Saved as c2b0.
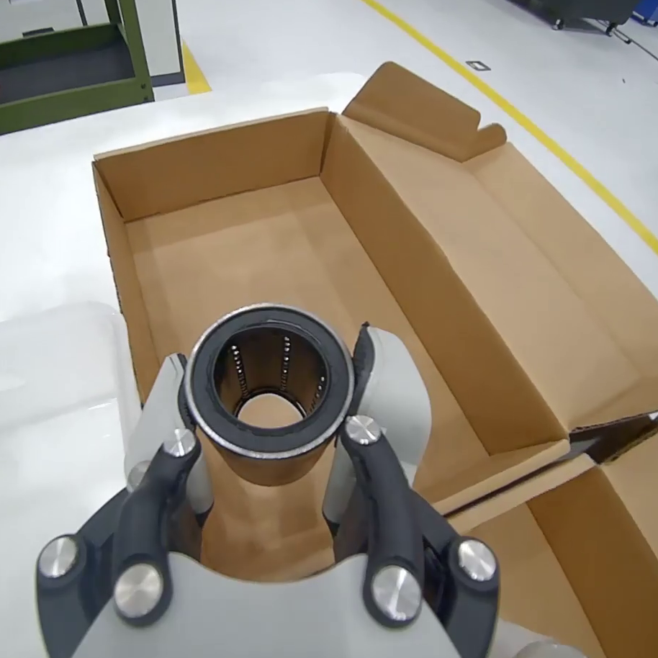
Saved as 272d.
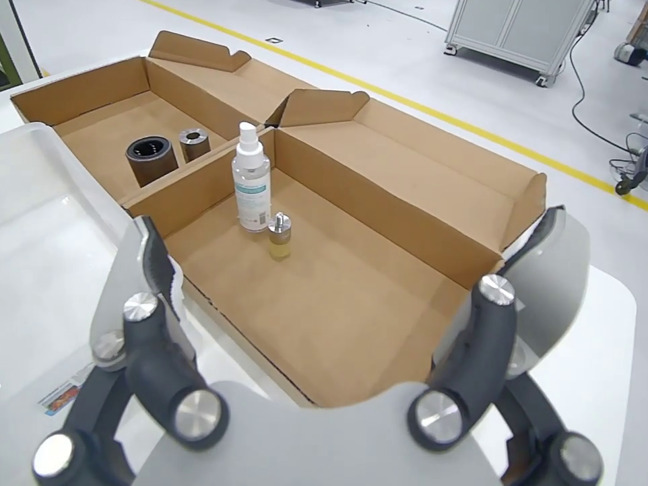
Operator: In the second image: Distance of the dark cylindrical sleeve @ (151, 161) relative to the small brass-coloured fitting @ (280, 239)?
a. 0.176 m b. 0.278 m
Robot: a
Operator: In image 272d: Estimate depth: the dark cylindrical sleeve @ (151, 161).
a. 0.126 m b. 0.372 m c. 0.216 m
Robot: b
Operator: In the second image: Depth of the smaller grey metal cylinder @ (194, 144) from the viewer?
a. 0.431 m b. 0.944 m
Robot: a
